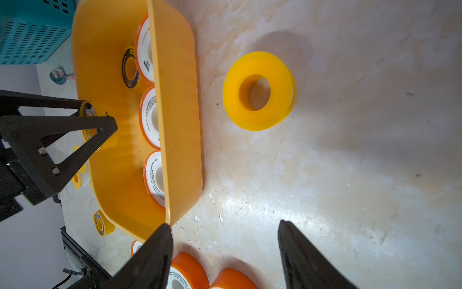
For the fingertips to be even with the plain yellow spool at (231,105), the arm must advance 7.8 centimeters.
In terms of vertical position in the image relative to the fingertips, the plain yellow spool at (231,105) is further up.
